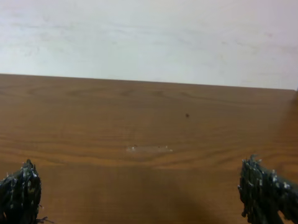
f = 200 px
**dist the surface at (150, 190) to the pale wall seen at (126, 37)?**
About 41.4 centimeters

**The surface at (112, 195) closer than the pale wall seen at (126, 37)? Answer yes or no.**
Yes

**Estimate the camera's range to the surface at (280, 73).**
About 65.1 centimeters

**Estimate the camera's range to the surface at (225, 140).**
About 40.6 centimeters

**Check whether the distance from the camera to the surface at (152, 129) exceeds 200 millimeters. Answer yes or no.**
Yes

